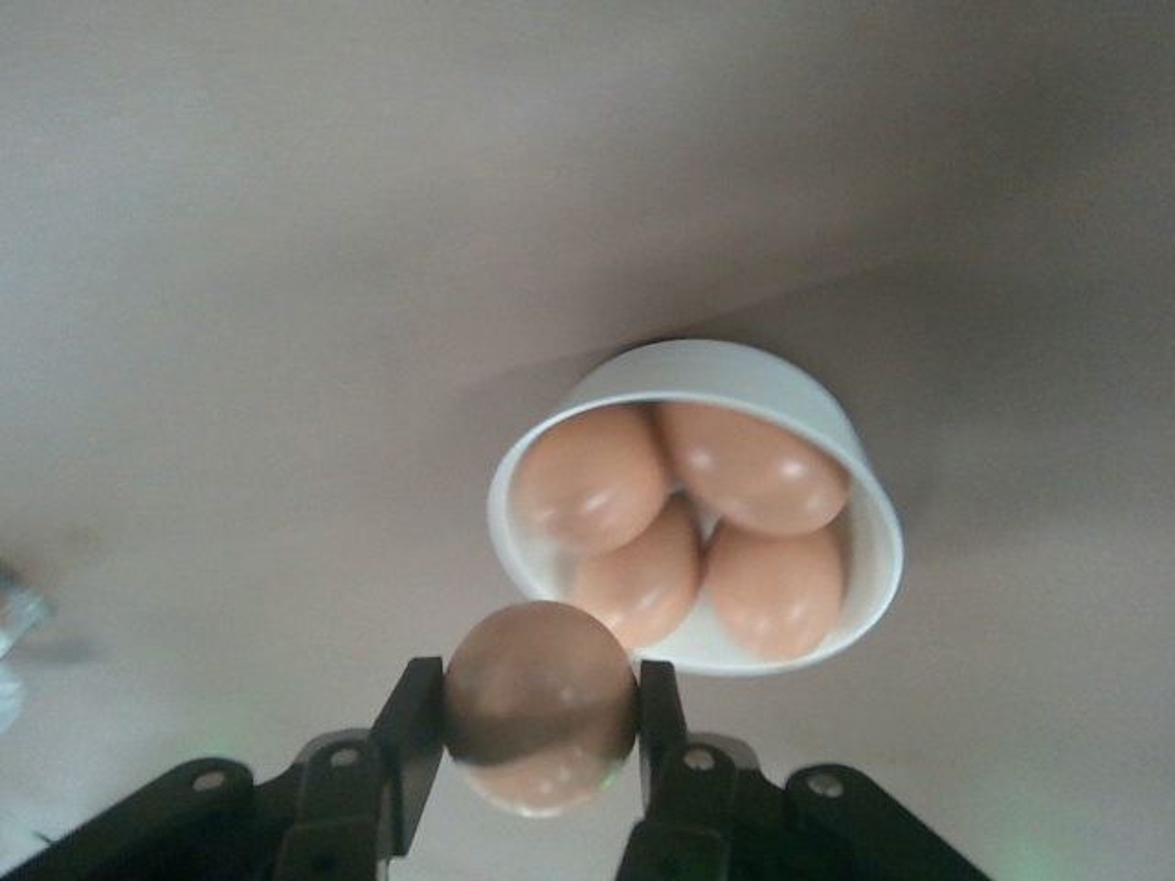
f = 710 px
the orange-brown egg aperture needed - 4.0 cm
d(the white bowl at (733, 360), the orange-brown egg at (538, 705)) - 10.1 cm
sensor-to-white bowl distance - 18.9 cm
